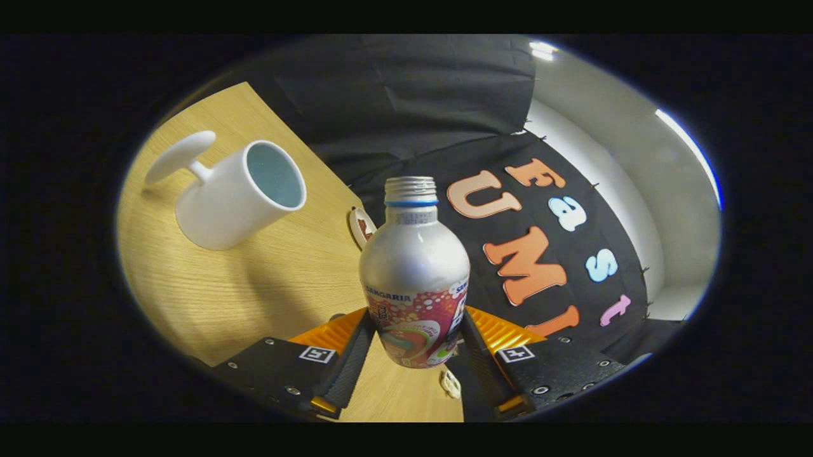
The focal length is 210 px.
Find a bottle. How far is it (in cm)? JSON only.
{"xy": [413, 265], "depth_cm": 9.7}
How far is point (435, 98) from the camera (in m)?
0.67
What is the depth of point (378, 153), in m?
0.85
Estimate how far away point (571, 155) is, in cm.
105.4
